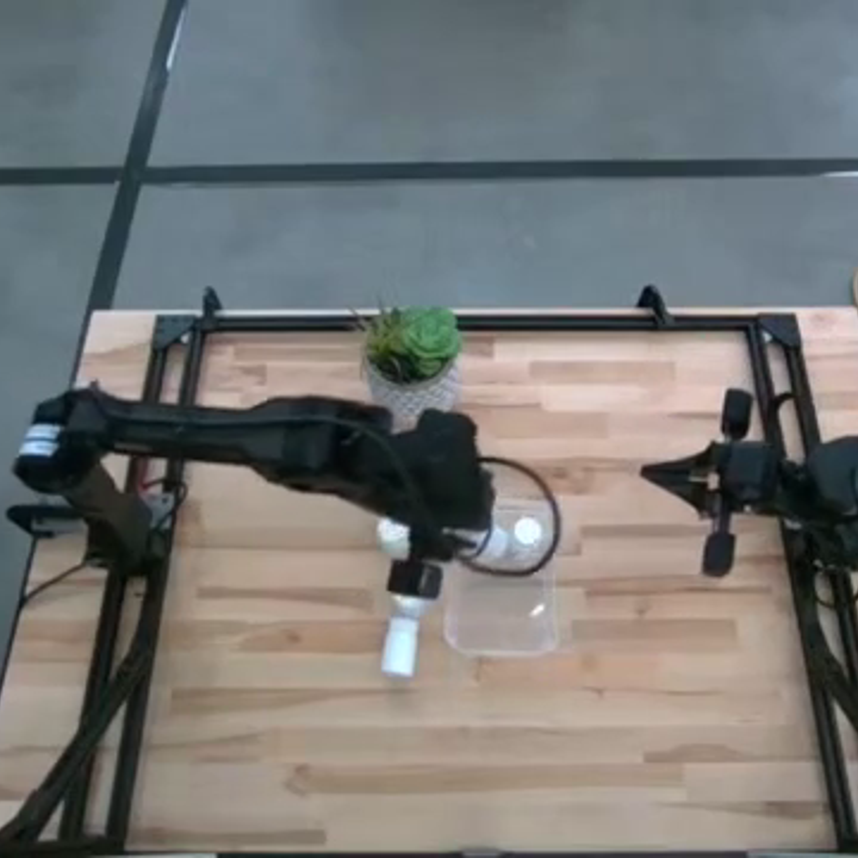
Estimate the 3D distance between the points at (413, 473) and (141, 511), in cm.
45.6
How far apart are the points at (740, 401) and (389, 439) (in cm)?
36.6
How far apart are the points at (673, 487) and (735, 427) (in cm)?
8.9
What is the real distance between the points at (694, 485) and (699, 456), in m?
0.030
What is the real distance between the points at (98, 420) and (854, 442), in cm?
64.3
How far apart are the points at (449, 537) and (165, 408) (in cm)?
29.0
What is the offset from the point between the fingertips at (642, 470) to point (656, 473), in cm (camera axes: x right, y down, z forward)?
1.2, 0.2, -1.3
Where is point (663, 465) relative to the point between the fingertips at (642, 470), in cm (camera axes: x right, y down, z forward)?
1.9, -0.6, -1.4
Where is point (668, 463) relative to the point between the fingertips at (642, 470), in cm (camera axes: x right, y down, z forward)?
2.3, -0.8, -1.5
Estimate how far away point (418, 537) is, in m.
0.740
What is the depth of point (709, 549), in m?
0.725
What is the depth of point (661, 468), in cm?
78.2
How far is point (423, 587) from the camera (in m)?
0.710
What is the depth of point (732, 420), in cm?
75.7
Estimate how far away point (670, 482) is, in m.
0.773
